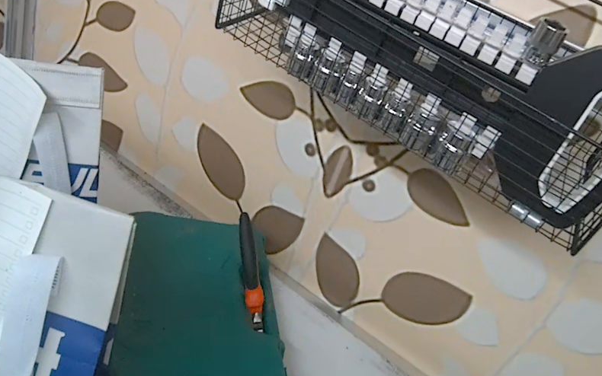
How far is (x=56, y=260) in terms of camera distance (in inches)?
14.03

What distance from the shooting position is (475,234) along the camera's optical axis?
2.060ft

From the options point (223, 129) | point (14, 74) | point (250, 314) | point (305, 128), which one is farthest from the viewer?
point (223, 129)

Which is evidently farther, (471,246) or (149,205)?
(149,205)

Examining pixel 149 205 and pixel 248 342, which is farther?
pixel 149 205

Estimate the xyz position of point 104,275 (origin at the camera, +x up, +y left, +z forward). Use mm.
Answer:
(-55, 138, 358)

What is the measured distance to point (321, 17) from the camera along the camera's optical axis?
0.439 m

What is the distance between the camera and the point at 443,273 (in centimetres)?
66.5

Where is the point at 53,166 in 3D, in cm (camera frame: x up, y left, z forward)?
(2.0, 22.5, 45.4)

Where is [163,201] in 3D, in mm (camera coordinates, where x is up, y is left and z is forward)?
(-16, 215, 794)

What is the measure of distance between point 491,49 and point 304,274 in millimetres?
448

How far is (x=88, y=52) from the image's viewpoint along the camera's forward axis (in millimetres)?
801

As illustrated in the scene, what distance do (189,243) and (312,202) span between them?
0.174 meters

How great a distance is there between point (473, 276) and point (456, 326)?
73 mm

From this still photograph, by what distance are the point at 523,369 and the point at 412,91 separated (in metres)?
0.409

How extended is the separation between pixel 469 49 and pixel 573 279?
0.332m

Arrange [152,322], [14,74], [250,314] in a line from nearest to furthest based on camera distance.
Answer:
1. [14,74]
2. [152,322]
3. [250,314]

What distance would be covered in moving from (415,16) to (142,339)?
1.298 ft

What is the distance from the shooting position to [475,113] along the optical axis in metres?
0.413

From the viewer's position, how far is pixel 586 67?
365 millimetres

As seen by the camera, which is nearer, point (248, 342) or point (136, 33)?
point (248, 342)

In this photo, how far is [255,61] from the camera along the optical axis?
0.670 m

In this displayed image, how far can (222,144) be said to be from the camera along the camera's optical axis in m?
0.743
